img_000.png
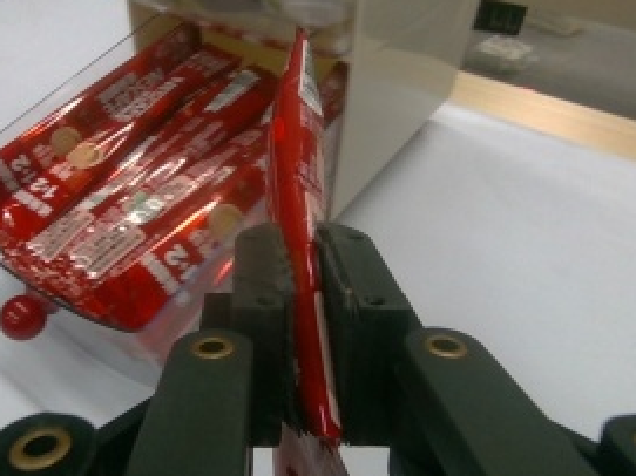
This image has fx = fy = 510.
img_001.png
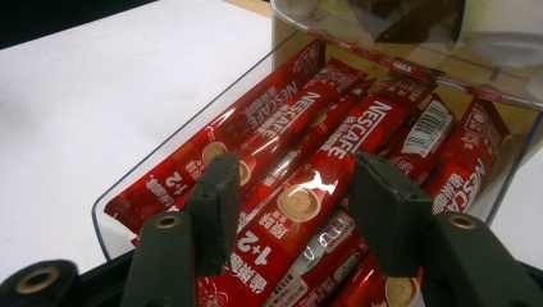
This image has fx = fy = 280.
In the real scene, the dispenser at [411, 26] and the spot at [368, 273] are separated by 87 millimetres, point to point.
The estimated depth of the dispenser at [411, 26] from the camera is 94 millimetres.
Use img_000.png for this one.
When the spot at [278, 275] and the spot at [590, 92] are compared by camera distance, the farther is the spot at [590, 92].
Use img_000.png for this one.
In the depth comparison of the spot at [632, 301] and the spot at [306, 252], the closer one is the spot at [306, 252].
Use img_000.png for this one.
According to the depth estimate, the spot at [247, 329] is 75 millimetres from the camera.
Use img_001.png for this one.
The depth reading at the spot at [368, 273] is 97 millimetres.
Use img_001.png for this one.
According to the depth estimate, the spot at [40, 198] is 186 millimetres from the camera.
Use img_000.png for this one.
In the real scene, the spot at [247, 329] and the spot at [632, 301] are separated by 244 millimetres, point to point.
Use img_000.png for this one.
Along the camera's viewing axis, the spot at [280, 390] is 77 millimetres out.
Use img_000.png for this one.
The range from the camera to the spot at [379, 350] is 77 millimetres.
